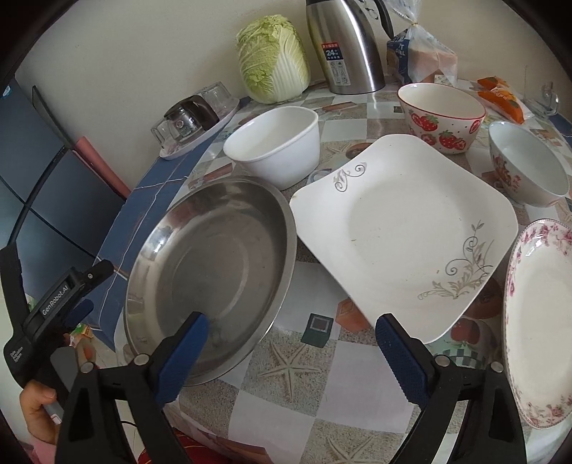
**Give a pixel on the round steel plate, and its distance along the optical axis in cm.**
(213, 271), 22.8 centimetres

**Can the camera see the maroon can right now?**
No

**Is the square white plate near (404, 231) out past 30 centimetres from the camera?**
No

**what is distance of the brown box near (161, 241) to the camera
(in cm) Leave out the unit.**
Not found

